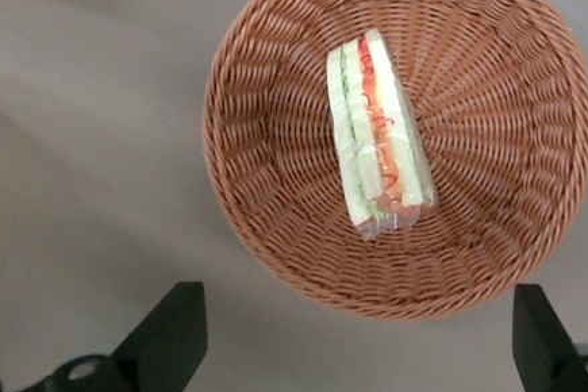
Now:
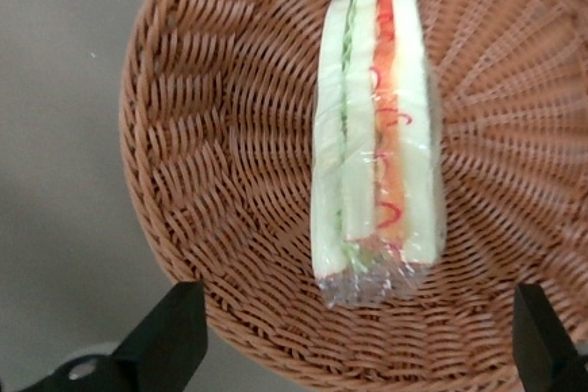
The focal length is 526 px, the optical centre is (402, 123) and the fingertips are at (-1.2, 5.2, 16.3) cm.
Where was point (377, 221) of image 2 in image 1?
[383, 185]
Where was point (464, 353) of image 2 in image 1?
[468, 273]
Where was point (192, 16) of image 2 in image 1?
[239, 83]
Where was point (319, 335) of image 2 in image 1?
[367, 282]
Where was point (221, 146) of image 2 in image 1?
[272, 166]
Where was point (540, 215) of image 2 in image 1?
[502, 168]
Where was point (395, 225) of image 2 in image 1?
[394, 185]
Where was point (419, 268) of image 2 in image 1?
[414, 208]
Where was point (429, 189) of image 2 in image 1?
[411, 160]
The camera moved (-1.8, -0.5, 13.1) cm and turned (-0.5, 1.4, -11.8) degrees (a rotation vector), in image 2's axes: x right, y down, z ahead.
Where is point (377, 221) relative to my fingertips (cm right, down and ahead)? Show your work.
Match in image 1: (383, 185)
Lens distortion: small
Without the rotation = (383, 185) rotated by (0.5, -1.4, 11.8) degrees = (358, 174)
Shift in y = 174 - 221 = -47 px
Pixels from centre = 174 - 123 = 51 px
Depth = (focal length * move down - pixels from centre * move ahead) / shift = (526 * (-0.5) - 51 * 13.1) / (-47) = (-263 - 668.1) / (-47) = -931.1 / (-47) = 19.8 cm
Right of the camera = (x - centre x) * depth / focal length = (377 - 402) * 19.8 / 526 = -0.9 cm
Down from the camera = (y - centre y) * depth / focal length = (221 - 123) * 19.8 / 526 = 3.7 cm
Offset = (right, down, depth) - fingertips = (-0.9, 3.7, 19.8) - (-1.2, 5.2, 16.3) = (0.3, -1.5, 3.5) cm
Between the fingers? no
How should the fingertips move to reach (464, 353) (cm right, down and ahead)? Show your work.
Match in image 1: (468, 273)
Lens distortion: small
Without the rotation = (468, 273) rotated by (0.5, -1.4, 11.8) degrees = (424, 277)
Shift in y = 277 - 353 = -76 px
Pixels from centre = 277 - 123 = 154 px
Depth = (focal length * move down - pixels from centre * move ahead) / shift = (526 * (-0.5) - 154 * 13.1) / (-76) = (-263 - 2017.4) / (-76) = -2280.4 / (-76) = 30.0 cm
Right of the camera = (x - centre x) * depth / focal length = (464 - 402) * 30.0 / 526 = 3.5 cm
Down from the camera = (y - centre y) * depth / focal length = (353 - 123) * 30.0 / 526 = 13.1 cm
Offset = (right, down, depth) - fingertips = (3.5, 13.1, 30.0) - (-1.2, 5.2, 16.3) = (4.7, 7.9, 13.7) cm
Between the fingers? no
